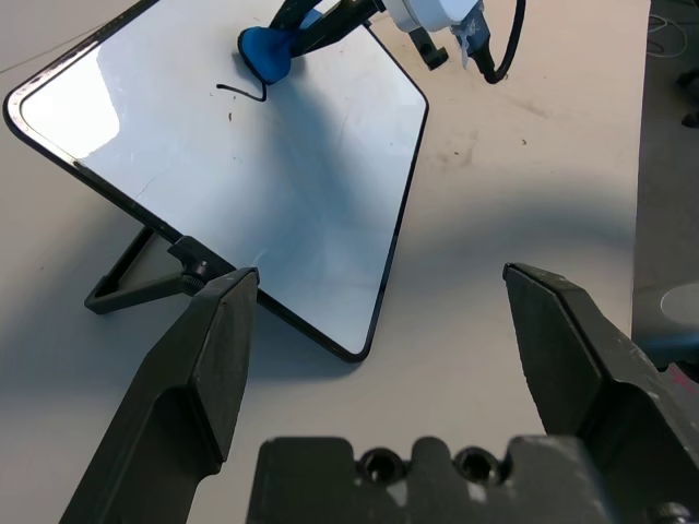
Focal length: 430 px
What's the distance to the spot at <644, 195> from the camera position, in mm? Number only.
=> 1441
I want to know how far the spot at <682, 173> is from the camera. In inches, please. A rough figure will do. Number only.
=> 60
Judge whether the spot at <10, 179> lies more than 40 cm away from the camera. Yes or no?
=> no
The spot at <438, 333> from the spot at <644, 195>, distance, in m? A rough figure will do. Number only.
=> 1.53
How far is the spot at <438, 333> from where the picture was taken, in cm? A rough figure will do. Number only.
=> 26
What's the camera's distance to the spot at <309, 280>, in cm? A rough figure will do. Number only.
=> 24
